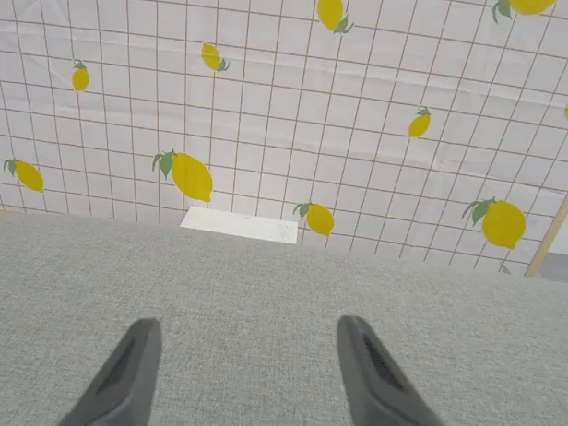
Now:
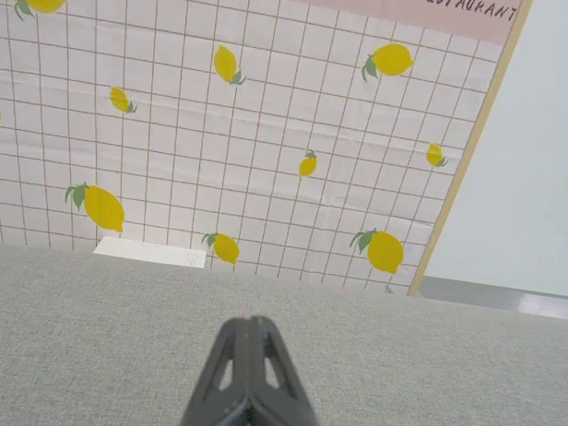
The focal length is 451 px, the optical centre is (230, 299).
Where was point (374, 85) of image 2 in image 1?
[507, 27]
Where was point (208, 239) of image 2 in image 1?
[301, 209]
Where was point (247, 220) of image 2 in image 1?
[345, 188]
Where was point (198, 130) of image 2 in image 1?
[296, 88]
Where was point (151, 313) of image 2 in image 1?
[275, 306]
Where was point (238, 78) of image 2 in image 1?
[344, 26]
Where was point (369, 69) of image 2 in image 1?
[501, 8]
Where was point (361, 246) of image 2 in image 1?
[476, 218]
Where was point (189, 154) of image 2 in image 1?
[284, 115]
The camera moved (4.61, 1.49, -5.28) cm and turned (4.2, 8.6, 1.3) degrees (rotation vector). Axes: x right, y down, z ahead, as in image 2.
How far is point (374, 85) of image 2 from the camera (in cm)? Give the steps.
In image 1: (507, 27)
Lens distortion: too large to triangulate
Estimated depth ≈ 78.3 cm
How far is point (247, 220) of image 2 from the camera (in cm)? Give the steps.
In image 1: (345, 188)
Lens distortion: small
Without the rotation = (345, 188) rotated by (-4.2, -8.6, -1.3) degrees = (272, 223)
Shift in x = 272 − 247 = 25 px
Pixels from centre = 272 − 230 = 42 px
Depth = (focal length × move right − pixels from centre × move ahead) ÷ shift = (451 × 4.61 − 42 × (-5.28)) ÷ 25 = (2079.11 − (-221.76)) ÷ 25 = 2300.87 ÷ 25 = 92.0 cm
